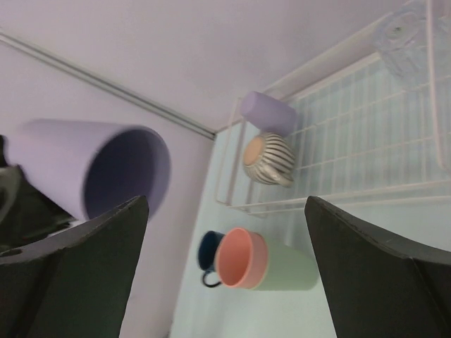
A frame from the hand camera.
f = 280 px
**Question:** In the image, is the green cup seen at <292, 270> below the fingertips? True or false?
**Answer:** True.

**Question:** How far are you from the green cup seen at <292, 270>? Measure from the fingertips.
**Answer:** 31.4 cm.

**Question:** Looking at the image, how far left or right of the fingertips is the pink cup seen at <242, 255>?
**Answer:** Right by 2.3 cm.

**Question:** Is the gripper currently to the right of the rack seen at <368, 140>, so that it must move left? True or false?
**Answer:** False.

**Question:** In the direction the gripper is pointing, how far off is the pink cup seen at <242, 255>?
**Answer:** 9.5 cm.

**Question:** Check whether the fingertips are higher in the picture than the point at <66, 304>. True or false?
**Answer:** True.

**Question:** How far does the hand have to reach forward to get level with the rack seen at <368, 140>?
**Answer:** 25.0 cm.

